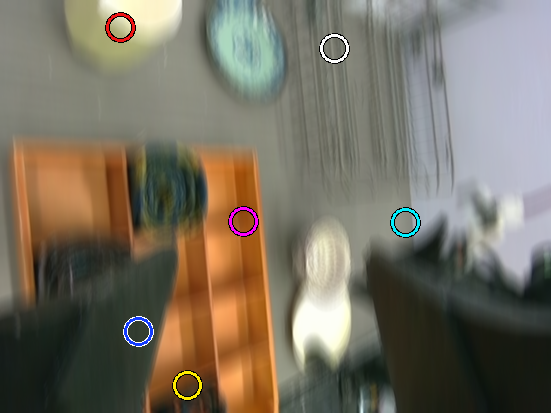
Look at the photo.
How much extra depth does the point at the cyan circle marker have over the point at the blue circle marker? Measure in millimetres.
Roughly 711 millimeters.
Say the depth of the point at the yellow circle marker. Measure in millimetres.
Close to 364 millimeters.
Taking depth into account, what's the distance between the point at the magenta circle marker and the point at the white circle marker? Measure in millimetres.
My estimate is 409 millimeters.
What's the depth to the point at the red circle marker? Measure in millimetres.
It's roughly 279 millimeters from the lens.
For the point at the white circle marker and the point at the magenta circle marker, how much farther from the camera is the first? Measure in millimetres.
Approximately 183 millimeters.
